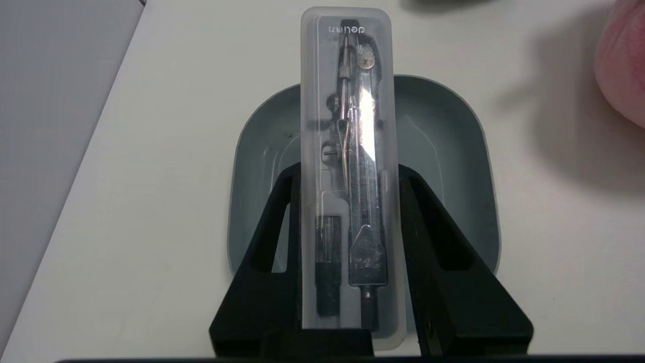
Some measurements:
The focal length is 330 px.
The additional distance from the camera to the dish seen at [444, 166], beyond the case seen at [347, 166], is 7.6 centimeters.
The scene depth at point [265, 109] is 21.3 centimeters.
Looking at point [69, 241] and point [484, 256], what sits nearer the lens is point [484, 256].
The depth of point [636, 133] is 18.0 centimeters.
The camera is separated from point [433, 304] by 7.8 centimeters.
Looking through the camera, point [606, 242] is about 16.7 centimeters away.
Measured in 3D, the distance from point [265, 109] to the dish seen at [444, 166] is 11.7 centimeters.
Measured from the camera, point [271, 184] is 20.3 centimeters away.
